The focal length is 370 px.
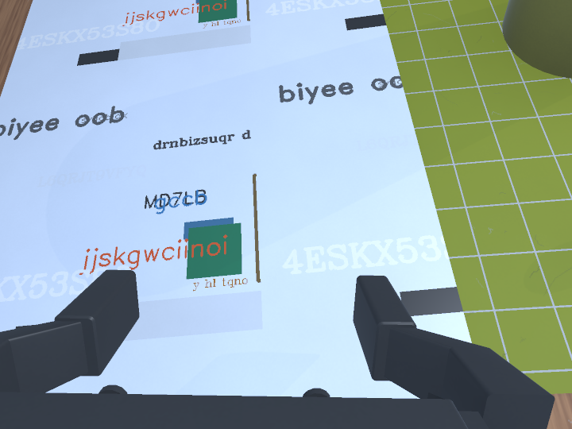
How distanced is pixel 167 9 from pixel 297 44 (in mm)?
85

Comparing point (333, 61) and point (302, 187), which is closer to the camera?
point (302, 187)

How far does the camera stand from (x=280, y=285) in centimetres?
14.3

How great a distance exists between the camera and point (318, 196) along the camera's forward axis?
158mm

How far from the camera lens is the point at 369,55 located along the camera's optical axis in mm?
189

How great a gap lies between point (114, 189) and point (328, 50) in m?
0.126

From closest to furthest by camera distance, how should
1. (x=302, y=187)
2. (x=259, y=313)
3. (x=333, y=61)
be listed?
(x=259, y=313)
(x=302, y=187)
(x=333, y=61)

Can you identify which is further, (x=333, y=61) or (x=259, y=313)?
(x=333, y=61)

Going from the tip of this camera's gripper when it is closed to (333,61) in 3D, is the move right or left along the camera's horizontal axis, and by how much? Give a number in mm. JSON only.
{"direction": "right", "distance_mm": 37}

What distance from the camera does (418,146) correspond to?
0.164m

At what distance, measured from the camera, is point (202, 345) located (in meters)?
0.137

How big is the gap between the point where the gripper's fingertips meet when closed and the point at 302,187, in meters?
0.058

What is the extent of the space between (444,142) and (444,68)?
0.044 meters

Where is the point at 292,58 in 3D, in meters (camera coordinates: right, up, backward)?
(0.003, 0.081, -0.193)

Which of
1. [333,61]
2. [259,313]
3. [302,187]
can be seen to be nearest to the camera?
[259,313]

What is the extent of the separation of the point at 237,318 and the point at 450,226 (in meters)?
0.090

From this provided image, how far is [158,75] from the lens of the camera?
19.7cm

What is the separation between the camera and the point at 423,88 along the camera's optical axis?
0.581 feet

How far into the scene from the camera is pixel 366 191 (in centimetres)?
15.7

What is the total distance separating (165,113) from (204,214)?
0.062 metres

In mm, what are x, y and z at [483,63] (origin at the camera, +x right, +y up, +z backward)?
(95, 72, -180)

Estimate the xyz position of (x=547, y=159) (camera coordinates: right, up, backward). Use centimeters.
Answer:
(10.9, 2.3, -15.5)

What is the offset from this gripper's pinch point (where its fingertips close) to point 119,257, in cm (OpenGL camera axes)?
(-5.6, 0.9, -3.2)

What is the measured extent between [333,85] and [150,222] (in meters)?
0.108

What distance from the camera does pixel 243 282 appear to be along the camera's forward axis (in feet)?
0.477
